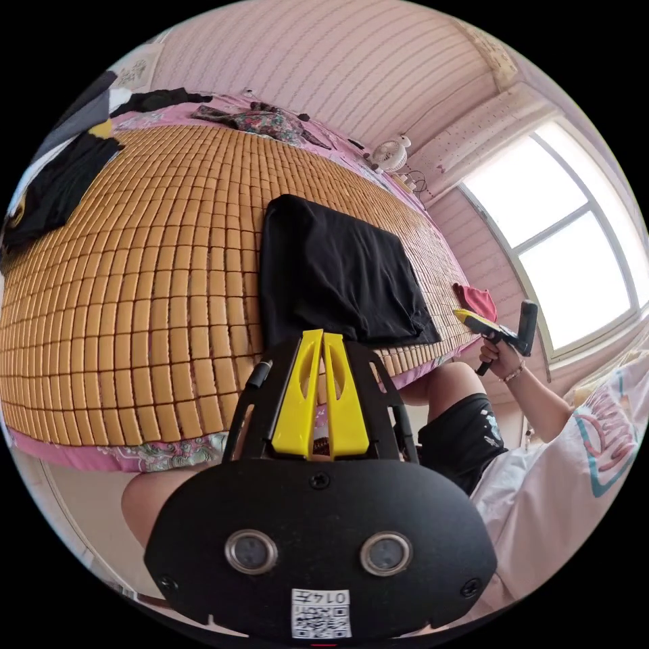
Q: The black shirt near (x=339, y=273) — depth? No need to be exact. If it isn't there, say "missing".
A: ~368 mm
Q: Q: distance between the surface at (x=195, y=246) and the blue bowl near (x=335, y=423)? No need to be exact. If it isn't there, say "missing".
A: missing
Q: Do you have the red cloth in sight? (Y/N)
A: Y
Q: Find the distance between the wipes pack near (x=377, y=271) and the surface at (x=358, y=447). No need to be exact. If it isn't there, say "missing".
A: missing
